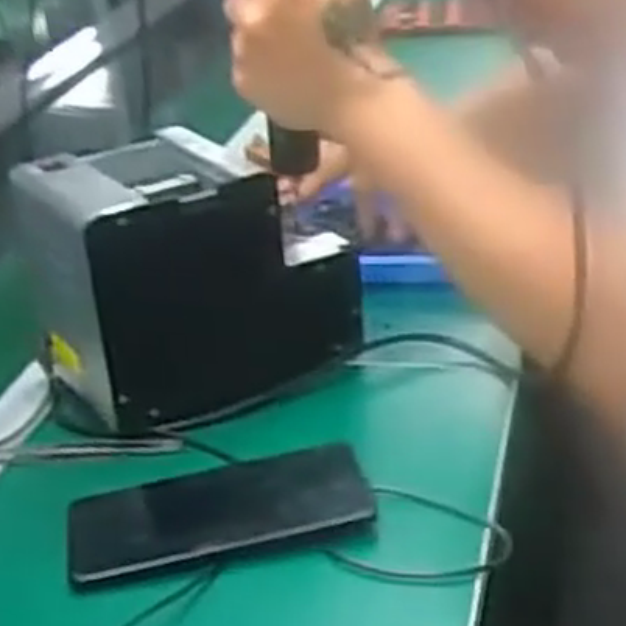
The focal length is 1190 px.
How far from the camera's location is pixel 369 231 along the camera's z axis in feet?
3.106

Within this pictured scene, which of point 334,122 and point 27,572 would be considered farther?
point 334,122

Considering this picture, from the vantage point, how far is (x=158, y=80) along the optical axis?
9.043ft

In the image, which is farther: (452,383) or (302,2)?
(452,383)

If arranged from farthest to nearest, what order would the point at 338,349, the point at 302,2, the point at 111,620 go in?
the point at 338,349 → the point at 302,2 → the point at 111,620

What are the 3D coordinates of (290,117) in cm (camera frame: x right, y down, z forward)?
(-1.4, -11.9, 73.3)

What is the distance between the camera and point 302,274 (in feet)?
2.486

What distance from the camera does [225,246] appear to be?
72.2cm

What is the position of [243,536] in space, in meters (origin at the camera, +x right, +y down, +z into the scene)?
(-0.038, 0.121, 0.638)

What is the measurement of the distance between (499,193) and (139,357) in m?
0.237

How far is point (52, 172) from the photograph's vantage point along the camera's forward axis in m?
0.735

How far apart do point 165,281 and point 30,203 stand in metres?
0.103

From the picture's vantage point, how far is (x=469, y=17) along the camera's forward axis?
0.799 m

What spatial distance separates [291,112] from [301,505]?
0.242 meters

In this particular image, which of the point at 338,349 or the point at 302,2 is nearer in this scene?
the point at 302,2

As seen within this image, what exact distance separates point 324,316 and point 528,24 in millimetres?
234

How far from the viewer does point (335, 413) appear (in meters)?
0.776

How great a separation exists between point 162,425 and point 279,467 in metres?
0.117

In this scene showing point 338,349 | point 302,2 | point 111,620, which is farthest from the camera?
point 338,349

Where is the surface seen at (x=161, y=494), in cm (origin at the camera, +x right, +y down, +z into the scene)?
(-8.3, 9.9, 63.9)

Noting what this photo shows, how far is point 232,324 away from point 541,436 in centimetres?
23.5

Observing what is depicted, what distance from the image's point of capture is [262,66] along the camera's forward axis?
717 mm

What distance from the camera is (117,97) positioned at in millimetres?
2629
